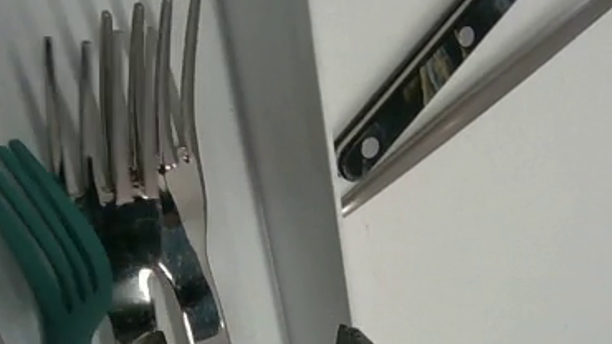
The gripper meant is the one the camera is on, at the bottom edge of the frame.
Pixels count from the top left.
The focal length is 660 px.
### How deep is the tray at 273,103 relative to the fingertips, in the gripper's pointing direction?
2.1 inches.

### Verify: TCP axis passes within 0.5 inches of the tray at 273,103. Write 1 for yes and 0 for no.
0

